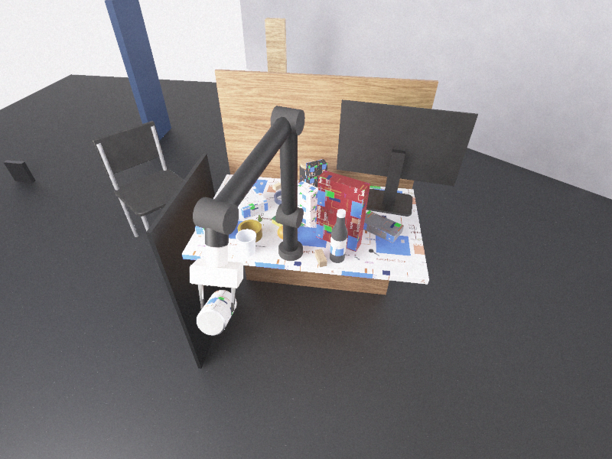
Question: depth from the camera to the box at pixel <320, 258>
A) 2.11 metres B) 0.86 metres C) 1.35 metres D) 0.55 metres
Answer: C

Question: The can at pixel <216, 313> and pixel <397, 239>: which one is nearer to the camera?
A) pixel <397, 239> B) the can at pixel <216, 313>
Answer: B

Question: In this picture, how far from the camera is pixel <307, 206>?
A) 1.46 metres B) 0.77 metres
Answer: A

